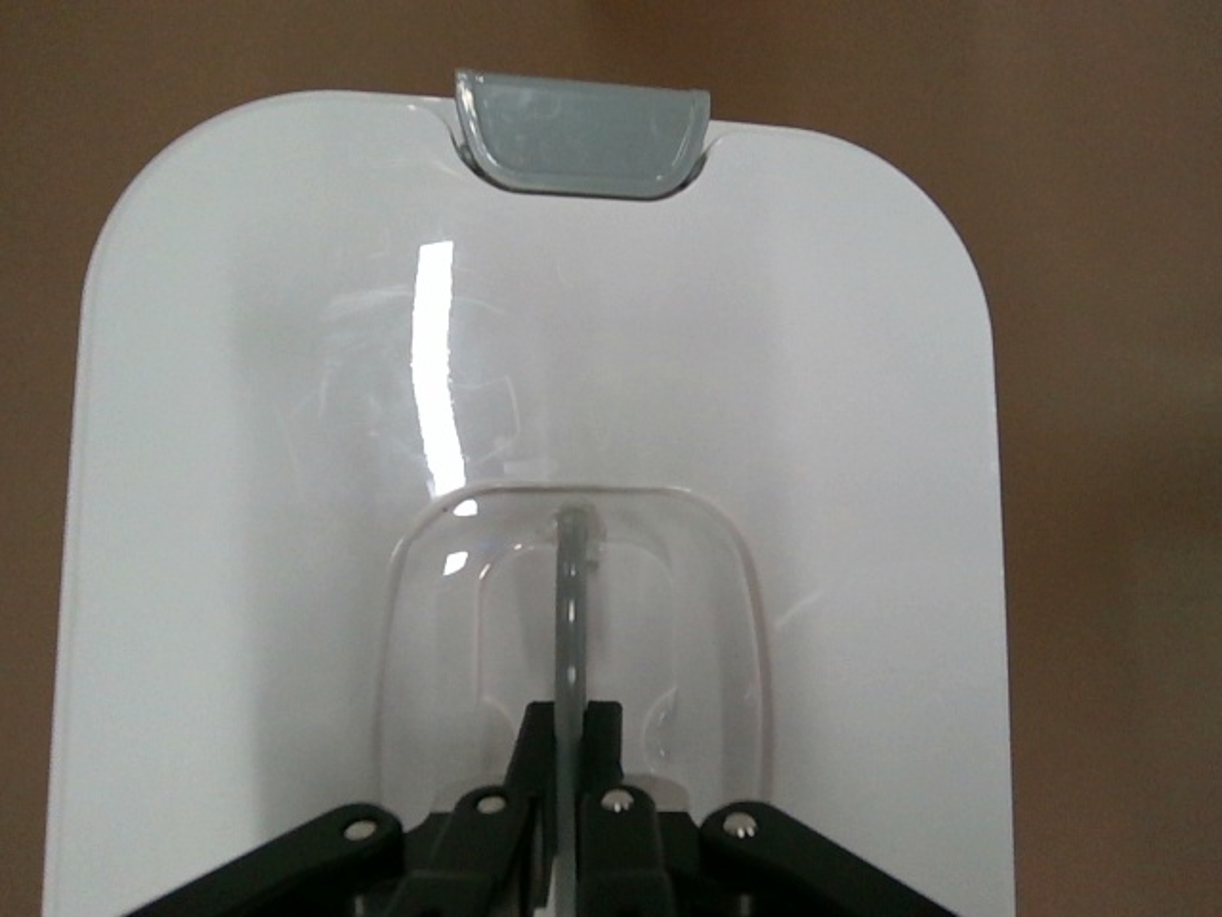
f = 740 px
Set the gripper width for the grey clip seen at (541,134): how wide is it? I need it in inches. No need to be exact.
Approx. 1 in.

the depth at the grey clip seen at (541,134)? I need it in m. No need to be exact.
Approx. 0.19 m.

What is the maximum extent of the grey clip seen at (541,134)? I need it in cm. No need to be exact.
Approx. 6 cm.

